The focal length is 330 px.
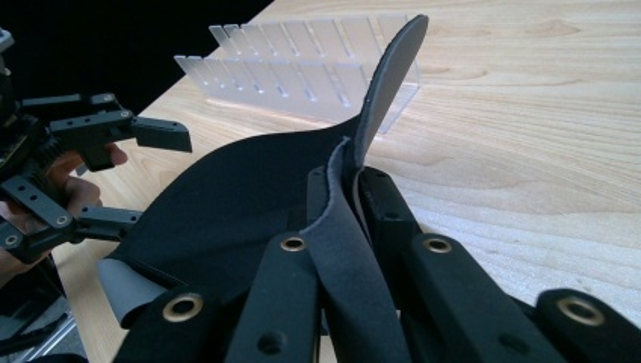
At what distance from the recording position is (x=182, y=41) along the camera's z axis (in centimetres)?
72.1

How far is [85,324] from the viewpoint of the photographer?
0.895 feet

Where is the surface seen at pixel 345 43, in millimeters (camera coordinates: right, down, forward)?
(24, -132, 313)

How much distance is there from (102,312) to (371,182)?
286 millimetres

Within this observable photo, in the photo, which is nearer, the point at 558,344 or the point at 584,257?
the point at 558,344

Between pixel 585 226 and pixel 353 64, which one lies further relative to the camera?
pixel 353 64

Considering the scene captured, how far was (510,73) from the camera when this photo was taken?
0.27m

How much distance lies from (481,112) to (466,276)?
0.22 m

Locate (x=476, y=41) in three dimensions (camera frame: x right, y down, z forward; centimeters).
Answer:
(14.8, -13.2, 30.9)

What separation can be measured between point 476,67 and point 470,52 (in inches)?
0.99

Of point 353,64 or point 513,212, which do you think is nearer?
point 513,212

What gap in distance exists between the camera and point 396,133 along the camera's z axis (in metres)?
0.27

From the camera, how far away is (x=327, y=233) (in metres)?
0.07

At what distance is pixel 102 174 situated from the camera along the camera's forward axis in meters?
0.43

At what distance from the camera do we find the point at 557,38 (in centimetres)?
27.0

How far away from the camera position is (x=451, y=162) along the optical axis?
0.760 ft

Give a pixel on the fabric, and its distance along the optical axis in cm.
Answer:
[356,162], 10.1 cm

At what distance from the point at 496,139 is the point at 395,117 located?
0.08m
